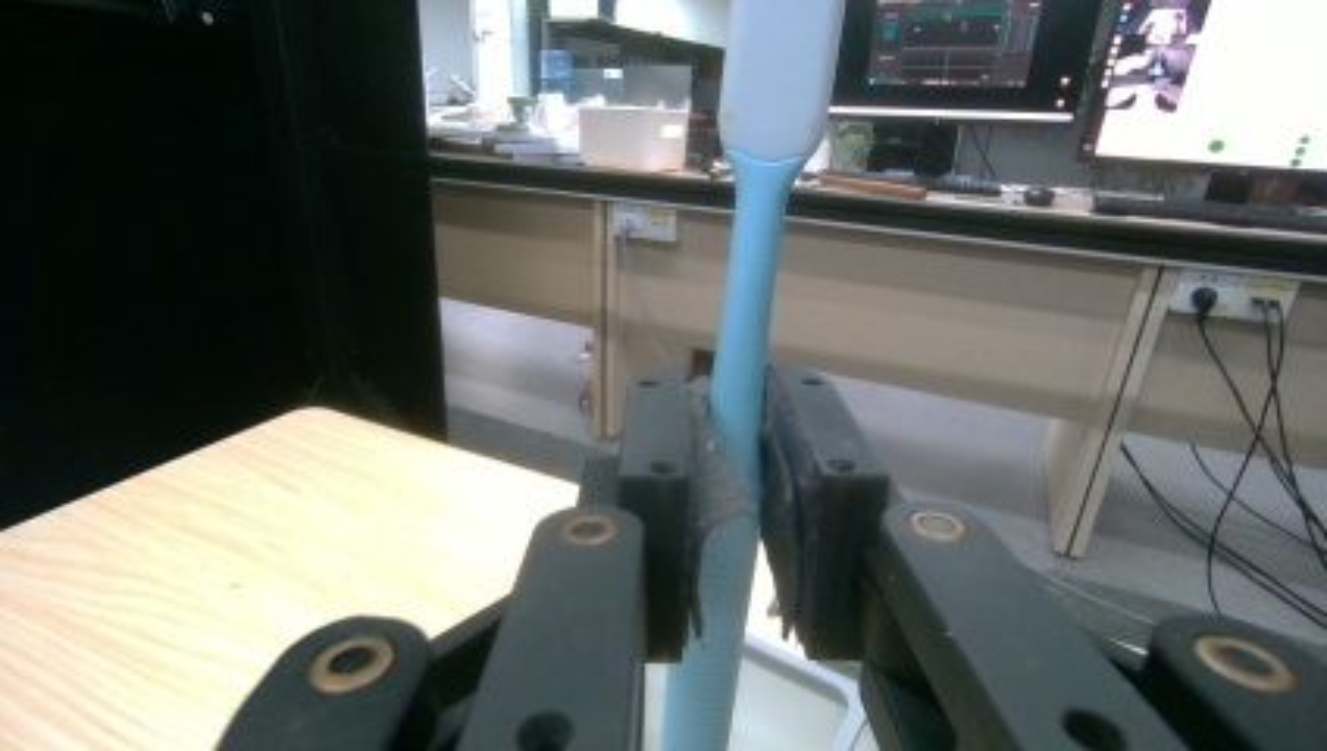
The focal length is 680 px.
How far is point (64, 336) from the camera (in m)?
1.104
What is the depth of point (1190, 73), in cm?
136.6
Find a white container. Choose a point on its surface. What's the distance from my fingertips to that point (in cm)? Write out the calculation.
Where the fingertips would meet: pixel (716, 414), depth: about 11.2 cm
White container: pixel (633, 136), depth: about 160.0 cm
Forward = object depth - fingertip depth = 160.0 - 11.2 = 148.8 cm
Right of the fingertips: about -7.7 cm
Down from the fingertips: about -56.9 cm
Straight-line distance = sqrt(forward^2 + right^2 + down^2) = sqrt(148.8^2 + (-7.7)^2 + (-56.9)^2) = 159.5 cm
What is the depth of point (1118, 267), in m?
1.283
